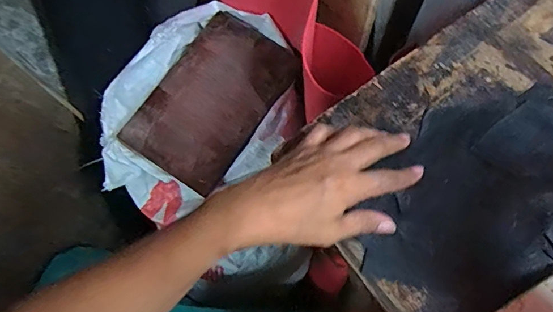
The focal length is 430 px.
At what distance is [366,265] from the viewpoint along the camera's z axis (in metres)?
0.343

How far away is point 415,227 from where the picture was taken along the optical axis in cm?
34.2

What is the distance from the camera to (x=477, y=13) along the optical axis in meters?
0.434

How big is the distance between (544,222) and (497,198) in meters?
0.042

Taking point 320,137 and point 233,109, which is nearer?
point 320,137

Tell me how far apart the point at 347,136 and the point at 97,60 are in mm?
681

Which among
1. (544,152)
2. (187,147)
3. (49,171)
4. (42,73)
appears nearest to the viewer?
(544,152)

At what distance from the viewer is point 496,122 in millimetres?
372

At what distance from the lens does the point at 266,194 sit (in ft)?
1.018

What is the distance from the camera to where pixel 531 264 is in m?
0.318

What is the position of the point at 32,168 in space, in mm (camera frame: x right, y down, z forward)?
(-469, 25, 899)

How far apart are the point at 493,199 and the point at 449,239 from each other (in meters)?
0.051

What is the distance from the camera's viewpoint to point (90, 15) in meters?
0.810

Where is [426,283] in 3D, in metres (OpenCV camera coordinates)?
(0.123, 0.104, 0.332)

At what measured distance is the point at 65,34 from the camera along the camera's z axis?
0.805 metres

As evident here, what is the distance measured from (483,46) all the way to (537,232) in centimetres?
19.7

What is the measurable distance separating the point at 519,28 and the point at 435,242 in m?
0.251

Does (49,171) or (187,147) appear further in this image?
(49,171)

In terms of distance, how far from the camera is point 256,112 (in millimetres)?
714

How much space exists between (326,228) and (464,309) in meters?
0.131

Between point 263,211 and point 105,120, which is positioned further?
point 105,120

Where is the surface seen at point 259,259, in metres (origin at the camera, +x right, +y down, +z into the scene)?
(-0.027, 0.186, 0.768)

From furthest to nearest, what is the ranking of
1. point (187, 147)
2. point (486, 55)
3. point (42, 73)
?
point (42, 73), point (187, 147), point (486, 55)
